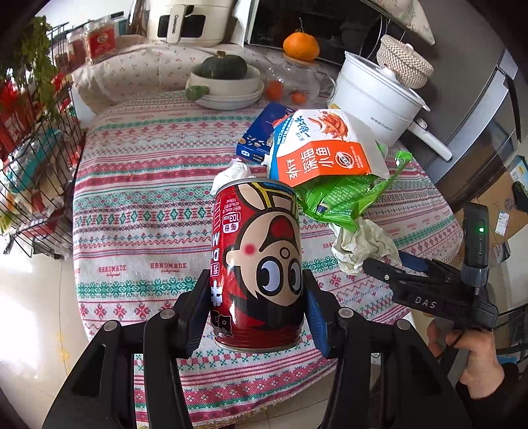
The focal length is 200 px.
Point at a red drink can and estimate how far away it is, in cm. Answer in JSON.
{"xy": [260, 257], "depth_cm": 8.6}
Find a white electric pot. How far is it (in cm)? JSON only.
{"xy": [372, 99], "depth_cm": 32.9}
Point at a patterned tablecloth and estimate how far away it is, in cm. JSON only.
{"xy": [138, 205], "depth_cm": 23.4}
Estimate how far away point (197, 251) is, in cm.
22.6
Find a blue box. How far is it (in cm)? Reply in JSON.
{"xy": [260, 135], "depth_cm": 31.8}
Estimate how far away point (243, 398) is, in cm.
15.3
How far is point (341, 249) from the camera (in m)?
0.241
